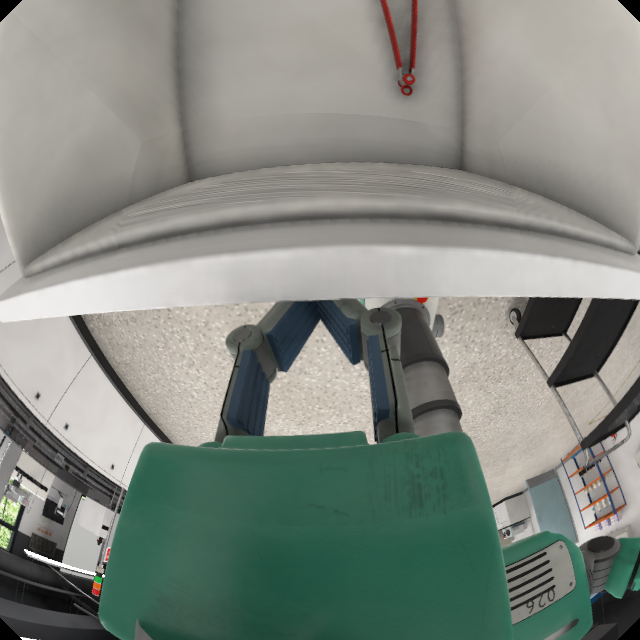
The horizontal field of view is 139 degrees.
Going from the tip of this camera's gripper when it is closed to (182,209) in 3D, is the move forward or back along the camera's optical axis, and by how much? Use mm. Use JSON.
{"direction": "back", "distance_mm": 30}

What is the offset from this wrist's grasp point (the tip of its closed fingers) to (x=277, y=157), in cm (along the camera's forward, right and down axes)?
(17.9, -5.6, -21.2)

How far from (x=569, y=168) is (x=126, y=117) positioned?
408 mm

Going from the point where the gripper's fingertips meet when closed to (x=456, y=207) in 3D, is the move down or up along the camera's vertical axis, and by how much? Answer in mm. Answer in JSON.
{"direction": "up", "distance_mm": 33}

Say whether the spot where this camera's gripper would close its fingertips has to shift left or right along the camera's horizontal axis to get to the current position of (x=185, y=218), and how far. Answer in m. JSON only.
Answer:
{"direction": "left", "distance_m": 0.049}

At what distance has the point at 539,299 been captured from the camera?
100.3 cm

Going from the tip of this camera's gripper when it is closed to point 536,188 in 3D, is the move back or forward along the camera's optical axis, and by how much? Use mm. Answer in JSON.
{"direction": "forward", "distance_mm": 36}

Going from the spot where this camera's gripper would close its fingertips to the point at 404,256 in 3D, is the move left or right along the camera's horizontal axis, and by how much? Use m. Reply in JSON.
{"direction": "right", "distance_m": 0.024}

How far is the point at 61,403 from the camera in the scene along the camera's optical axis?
3.345 ft

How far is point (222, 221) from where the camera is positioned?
85mm

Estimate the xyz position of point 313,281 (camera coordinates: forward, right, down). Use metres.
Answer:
(0.072, -0.002, -0.011)

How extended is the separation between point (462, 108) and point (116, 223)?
0.41 meters

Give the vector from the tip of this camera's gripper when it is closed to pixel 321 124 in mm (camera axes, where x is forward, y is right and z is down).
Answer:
(151, 3, -248)

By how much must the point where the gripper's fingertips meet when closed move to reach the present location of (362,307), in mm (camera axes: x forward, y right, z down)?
(-26, 18, 2)

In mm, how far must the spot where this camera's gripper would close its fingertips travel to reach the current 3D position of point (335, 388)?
1549

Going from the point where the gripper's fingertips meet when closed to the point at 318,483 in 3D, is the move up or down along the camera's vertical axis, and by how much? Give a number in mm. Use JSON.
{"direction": "down", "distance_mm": 34}

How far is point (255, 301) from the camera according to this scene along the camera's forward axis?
0.254 ft

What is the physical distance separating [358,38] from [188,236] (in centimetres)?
36.4

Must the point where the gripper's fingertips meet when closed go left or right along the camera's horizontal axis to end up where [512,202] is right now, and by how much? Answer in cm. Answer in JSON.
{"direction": "right", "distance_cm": 9.5}

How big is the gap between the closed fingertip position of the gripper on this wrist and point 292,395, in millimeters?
1625
